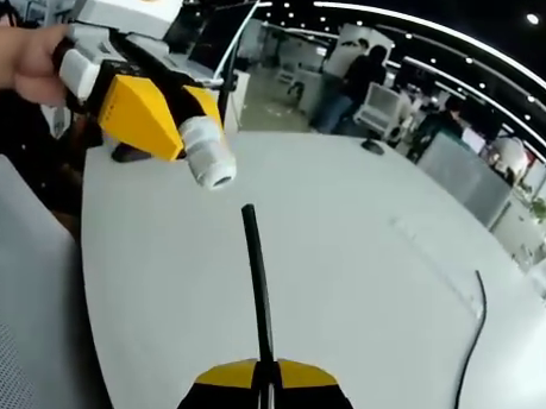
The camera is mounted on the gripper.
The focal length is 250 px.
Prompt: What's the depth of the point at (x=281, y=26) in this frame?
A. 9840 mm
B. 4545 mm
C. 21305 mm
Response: B.

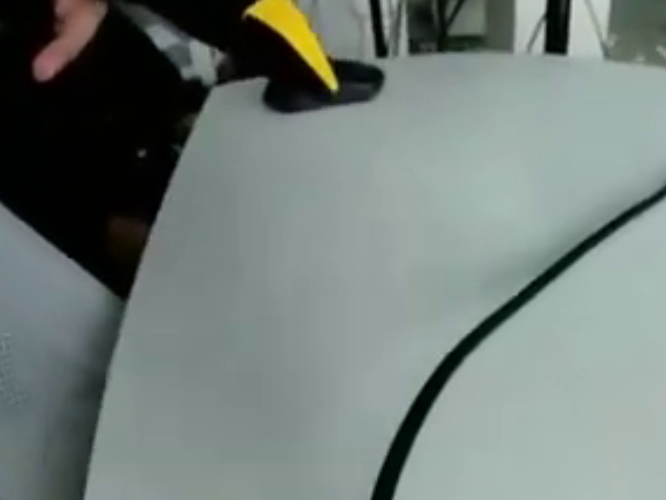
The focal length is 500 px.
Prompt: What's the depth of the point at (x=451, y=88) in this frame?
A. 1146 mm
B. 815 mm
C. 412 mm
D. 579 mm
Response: C.

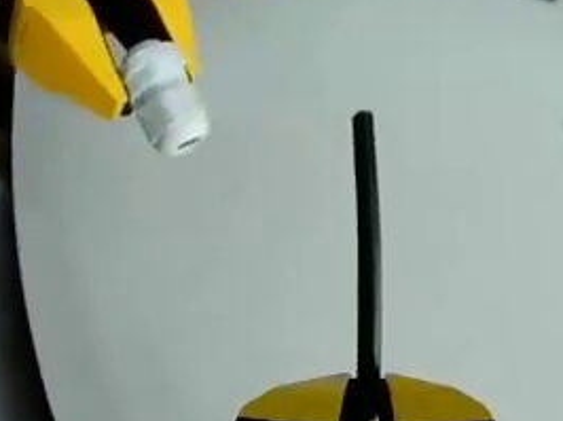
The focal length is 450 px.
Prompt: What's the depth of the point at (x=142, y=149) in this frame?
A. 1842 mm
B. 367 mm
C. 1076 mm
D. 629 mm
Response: B.

